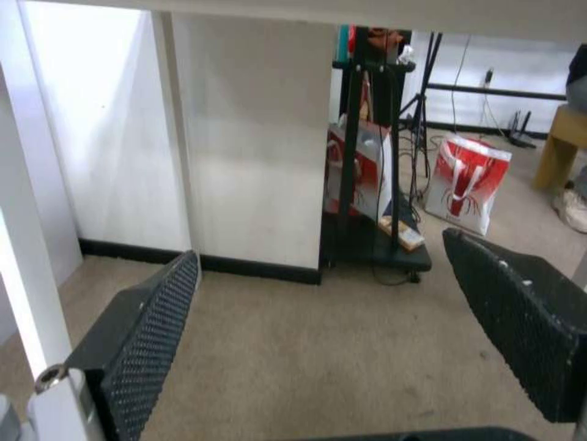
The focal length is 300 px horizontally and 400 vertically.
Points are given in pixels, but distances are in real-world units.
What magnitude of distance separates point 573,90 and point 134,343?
7.454ft

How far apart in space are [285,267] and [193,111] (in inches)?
19.34

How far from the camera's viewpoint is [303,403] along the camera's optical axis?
0.742 m

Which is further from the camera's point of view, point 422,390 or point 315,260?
point 315,260

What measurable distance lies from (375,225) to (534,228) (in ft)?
3.096

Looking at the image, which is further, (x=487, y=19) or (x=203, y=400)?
(x=203, y=400)

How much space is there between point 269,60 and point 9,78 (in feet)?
2.293

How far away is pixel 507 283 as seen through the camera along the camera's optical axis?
3.24 inches

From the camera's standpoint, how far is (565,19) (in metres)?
0.255

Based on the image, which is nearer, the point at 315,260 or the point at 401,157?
the point at 315,260

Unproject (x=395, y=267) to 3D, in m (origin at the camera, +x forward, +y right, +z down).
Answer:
(1.093, 0.368, 0.113)

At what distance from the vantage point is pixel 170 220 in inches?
40.78

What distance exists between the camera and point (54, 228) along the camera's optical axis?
95.3 centimetres

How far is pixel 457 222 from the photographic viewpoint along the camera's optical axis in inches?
57.28

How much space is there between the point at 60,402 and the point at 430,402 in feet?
2.847

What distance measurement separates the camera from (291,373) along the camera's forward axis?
2.644 feet

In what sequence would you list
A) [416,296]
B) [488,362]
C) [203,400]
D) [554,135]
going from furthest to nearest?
[554,135]
[416,296]
[488,362]
[203,400]

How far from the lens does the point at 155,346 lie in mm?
85

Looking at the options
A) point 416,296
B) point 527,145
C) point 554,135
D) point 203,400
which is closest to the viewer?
point 203,400

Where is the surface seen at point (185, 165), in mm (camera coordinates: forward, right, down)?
(869, -323, -135)

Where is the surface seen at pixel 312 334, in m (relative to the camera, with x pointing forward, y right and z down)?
(0.907, 0.053, 0.246)

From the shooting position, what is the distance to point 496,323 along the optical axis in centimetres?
8.8

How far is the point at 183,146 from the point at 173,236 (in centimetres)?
31.2
